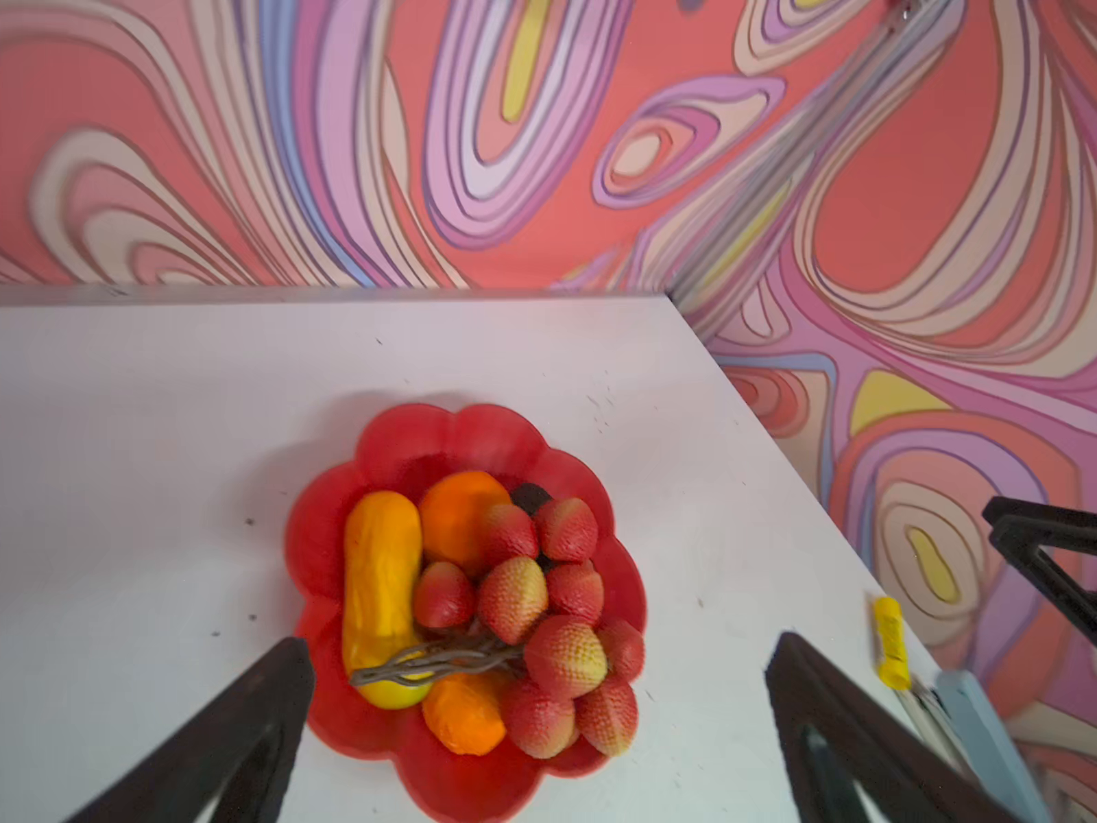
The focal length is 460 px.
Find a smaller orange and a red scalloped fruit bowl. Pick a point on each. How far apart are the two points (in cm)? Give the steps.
Smaller orange: pixel (461, 704), depth: about 26.4 cm
Red scalloped fruit bowl: pixel (420, 441), depth: about 36.2 cm
Difference in the image plane: about 14.2 cm
Depth difference = 36.2 - 26.4 = 9.8 cm
Total distance = sqrt(difference in the image plane^2 + depth difference^2) = sqrt(14.2^2 + 9.8^2) = 17.3 cm
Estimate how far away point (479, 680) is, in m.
0.27
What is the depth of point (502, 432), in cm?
40.0
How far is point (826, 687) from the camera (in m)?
0.08
